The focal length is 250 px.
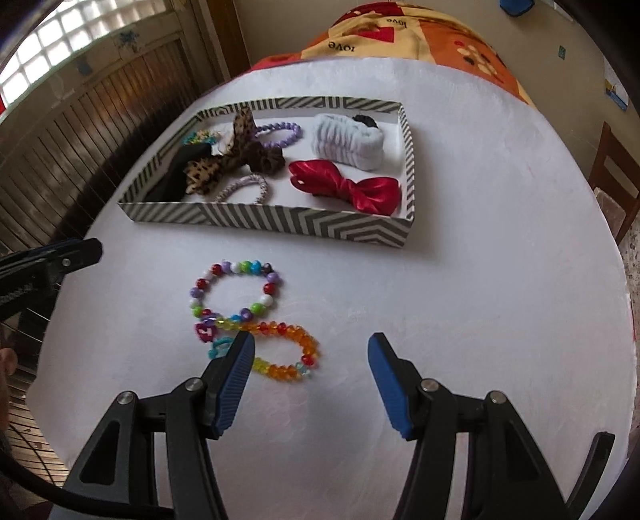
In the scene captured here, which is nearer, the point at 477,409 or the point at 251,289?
the point at 477,409

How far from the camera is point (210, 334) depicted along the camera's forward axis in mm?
164

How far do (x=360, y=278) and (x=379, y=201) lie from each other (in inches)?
2.86

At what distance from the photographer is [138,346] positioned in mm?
175

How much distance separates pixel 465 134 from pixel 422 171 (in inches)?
5.70

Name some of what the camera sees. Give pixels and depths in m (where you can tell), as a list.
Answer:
- striped box [288,226]: 0.201 m
- white fluffy band [346,142]
- round bead bracelet [236,290]
- purple bead ring [280,134]
- spotted bow [224,164]: 0.247 m
- rainbow bracelet [282,350]

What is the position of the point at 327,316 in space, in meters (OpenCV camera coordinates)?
(0.013, 0.031, 0.172)

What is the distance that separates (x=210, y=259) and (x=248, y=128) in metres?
0.18

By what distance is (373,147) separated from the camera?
0.21m

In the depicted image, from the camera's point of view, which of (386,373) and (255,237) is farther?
(255,237)

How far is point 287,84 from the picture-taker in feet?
1.09

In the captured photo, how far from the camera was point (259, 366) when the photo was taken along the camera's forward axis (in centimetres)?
15.7

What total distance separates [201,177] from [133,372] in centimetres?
20.3

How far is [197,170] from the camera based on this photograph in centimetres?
22.1

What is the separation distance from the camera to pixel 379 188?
0.21 meters

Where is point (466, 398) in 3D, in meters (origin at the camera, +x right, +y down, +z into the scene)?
(0.057, 0.046, 0.067)

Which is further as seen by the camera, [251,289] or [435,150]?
[435,150]

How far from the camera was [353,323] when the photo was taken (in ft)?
0.55
